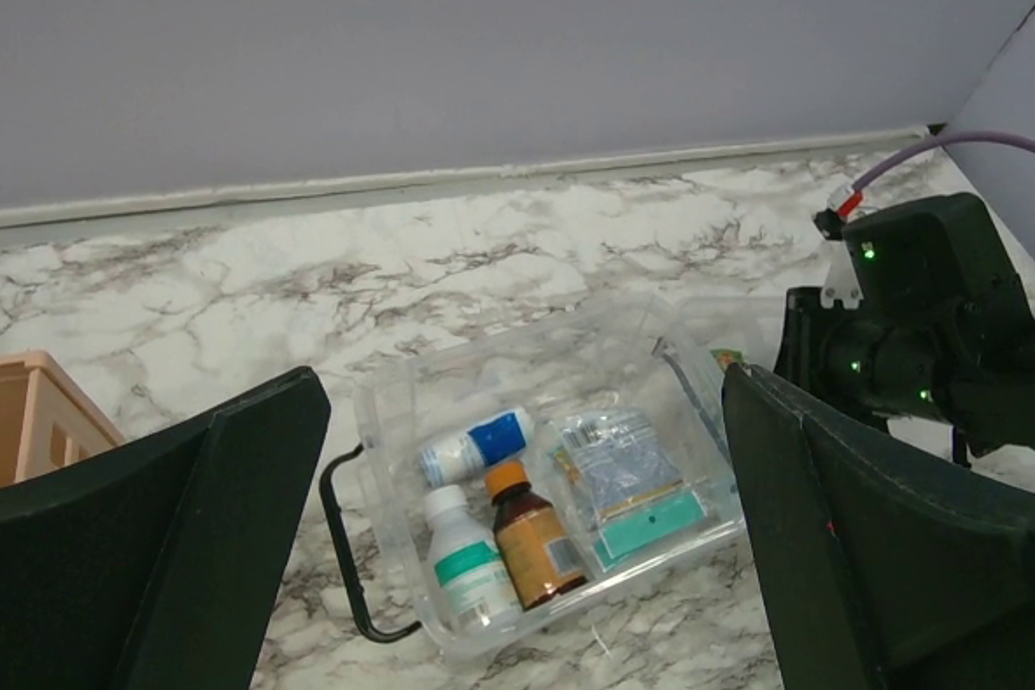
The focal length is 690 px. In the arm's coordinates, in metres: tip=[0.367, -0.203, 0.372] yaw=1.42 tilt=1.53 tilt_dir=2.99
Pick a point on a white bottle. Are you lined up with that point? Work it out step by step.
White bottle: at (466, 561)
Spot straight below the gripper: (463, 637)
Offset right in the picture ≈ 0.000 m
Offset up in the picture ≈ 0.051 m
Picture right, in the arm's axes = (cos(yaw), sin(yaw)) = (cos(1.42), sin(1.42)) = (0.150, 0.989)
Picture up, in the arm's axes = (-sin(yaw), cos(yaw)) = (-0.989, 0.150)
Move = offset right · picture right + offset up · picture up = 0.000 · (0.150, 0.989) + 0.051 · (-0.989, 0.150) = (-0.050, 0.008) m
New position = tip + move = (0.367, -0.203) + (-0.050, 0.008) = (0.317, -0.195) m
Length of the move = √((-0.050)² + 0.008²) = 0.051 m
Lined up (within 0.02 m)? 0.051 ≥ 0.02, so no
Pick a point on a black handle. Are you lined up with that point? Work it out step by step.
Black handle: at (345, 557)
Spot straight below the gripper: (463, 637)
Offset right in the picture ≈ -0.072 m
Offset up in the picture ≈ 0.051 m
Picture right, in the arm's axes = (cos(yaw), sin(yaw)) = (cos(1.42), sin(1.42)) = (0.150, 0.989)
Picture up, in the arm's axes = (-sin(yaw), cos(yaw)) = (-0.989, 0.150)
Move = offset right · picture right + offset up · picture up = -0.072 · (0.150, 0.989) + 0.051 · (-0.989, 0.150) = (-0.061, -0.064) m
New position = tip + move = (0.367, -0.203) + (-0.061, -0.064) = (0.306, -0.267) m
Length of the move = √((-0.061)² + (-0.064)²) = 0.088 m
Lined up (within 0.02 m)? 0.088 ≥ 0.02, so no
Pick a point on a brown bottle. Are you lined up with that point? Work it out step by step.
Brown bottle: at (540, 556)
Spot straight below the gripper: (463, 637)
Offset right in the picture ≈ 0.045 m
Offset up in the picture ≈ 0.055 m
Picture right, in the arm's axes = (cos(yaw), sin(yaw)) = (cos(1.42), sin(1.42)) = (0.150, 0.989)
Picture up, in the arm's axes = (-sin(yaw), cos(yaw)) = (-0.989, 0.150)
Move = offset right · picture right + offset up · picture up = 0.045 · (0.150, 0.989) + 0.055 · (-0.989, 0.150) = (-0.048, 0.053) m
New position = tip + move = (0.367, -0.203) + (-0.048, 0.053) = (0.319, -0.150) m
Length of the move = √((-0.048)² + 0.053²) = 0.072 m
Lined up (within 0.02 m)? 0.072 ≥ 0.02, so no
